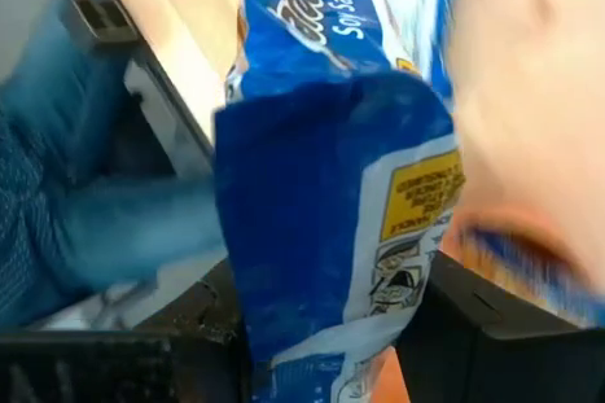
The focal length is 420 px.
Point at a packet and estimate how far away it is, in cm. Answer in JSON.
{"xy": [338, 170], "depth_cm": 5.3}
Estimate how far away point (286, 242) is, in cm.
5.7
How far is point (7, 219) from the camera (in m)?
0.671
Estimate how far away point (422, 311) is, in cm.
7.4
